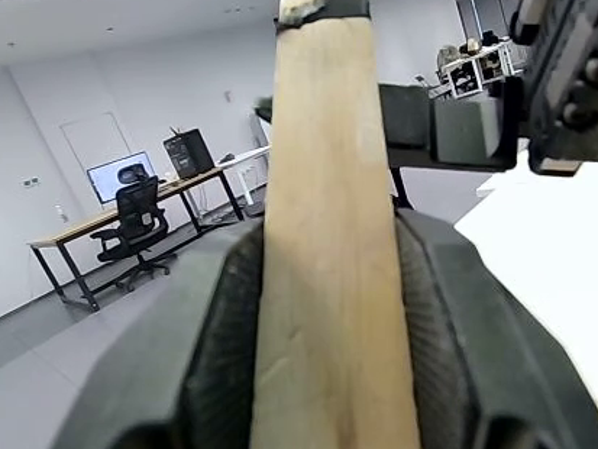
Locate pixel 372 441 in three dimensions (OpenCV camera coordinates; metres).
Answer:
(0.012, 0.035, 0.073)

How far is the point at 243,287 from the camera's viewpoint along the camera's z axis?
0.254 feet

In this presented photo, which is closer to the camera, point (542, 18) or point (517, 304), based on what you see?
point (517, 304)

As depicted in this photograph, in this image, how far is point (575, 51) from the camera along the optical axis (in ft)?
0.324

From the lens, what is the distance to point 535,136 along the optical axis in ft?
0.417

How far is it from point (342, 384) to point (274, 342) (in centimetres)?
1.4

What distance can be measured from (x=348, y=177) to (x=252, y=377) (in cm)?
4.5

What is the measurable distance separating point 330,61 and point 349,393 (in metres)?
0.079

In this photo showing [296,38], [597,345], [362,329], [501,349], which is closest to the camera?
[501,349]

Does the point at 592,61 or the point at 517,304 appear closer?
the point at 517,304

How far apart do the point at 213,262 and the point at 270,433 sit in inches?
1.19

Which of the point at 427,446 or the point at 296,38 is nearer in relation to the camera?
the point at 427,446

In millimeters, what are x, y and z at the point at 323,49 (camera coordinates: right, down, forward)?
(6, -46, 112)

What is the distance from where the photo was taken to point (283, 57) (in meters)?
0.113

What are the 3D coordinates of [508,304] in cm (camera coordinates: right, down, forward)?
(3.0, 1.2, 6.3)

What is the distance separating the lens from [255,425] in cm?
7.5

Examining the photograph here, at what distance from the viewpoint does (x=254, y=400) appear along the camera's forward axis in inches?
3.03

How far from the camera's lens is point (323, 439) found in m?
0.074

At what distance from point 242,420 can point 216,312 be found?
0.065 ft

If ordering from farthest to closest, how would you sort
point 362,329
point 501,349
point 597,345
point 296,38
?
point 597,345
point 296,38
point 362,329
point 501,349

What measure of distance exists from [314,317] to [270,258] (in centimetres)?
1.5

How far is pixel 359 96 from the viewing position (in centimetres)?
10.5

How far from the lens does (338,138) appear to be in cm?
10.0
